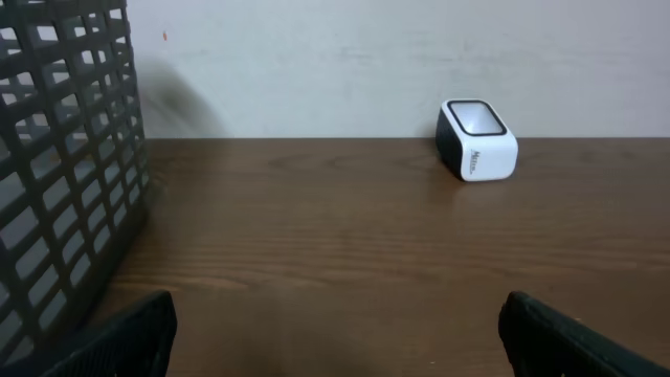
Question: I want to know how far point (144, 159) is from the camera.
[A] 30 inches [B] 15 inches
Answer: [B] 15 inches

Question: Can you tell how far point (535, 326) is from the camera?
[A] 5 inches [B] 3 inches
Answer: [B] 3 inches

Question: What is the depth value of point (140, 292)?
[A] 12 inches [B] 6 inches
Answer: [A] 12 inches

